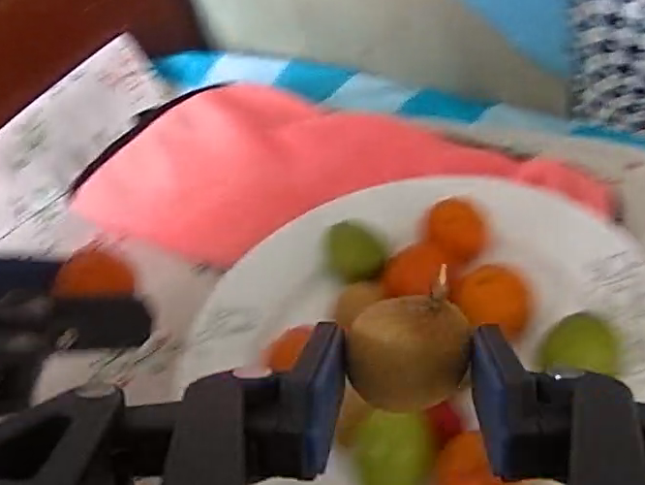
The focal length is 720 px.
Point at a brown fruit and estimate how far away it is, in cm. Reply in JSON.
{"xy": [405, 343], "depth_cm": 13.5}
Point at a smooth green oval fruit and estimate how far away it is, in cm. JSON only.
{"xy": [356, 252], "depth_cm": 31.2}
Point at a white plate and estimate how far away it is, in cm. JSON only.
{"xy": [577, 261], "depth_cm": 30.6}
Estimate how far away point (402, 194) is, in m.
0.351
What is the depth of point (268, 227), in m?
0.354
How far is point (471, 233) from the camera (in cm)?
31.2
